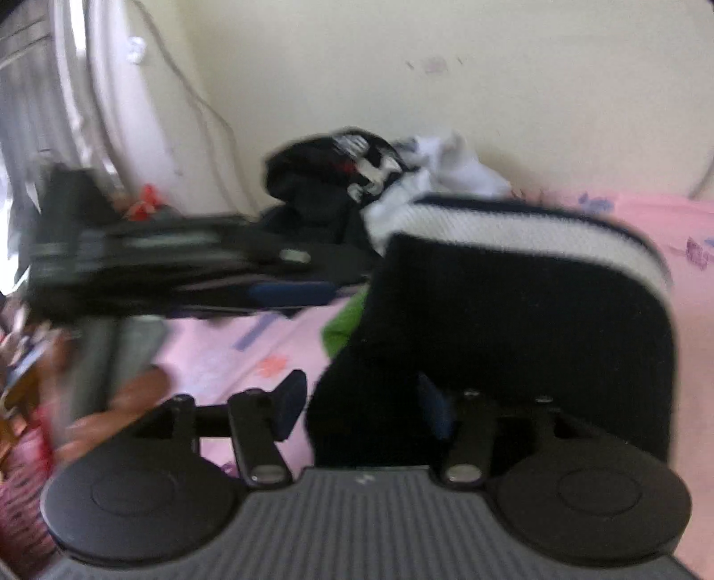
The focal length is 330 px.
Give the depth of the surface at [291, 32] relative to the camera. Roughly 44 centimeters
What's the distance to the surface at [164, 171] from the camera position? Roughly 69 centimeters
What's the depth of the surface at [514, 92] in this frame? Roughly 35 centimeters
Could you estimate how much farther the surface at [467, 120] is from the camera than the surface at [468, 426]? Roughly 34 centimeters
Please report the distance between the lens and the surface at [533, 86]. Roughly 33 centimeters
How far from the surface at [164, 171] is the surface at [533, 86]? Roughly 82 centimeters
What's the z-distance of the surface at [387, 115] from the camera? Roughly 47 centimeters
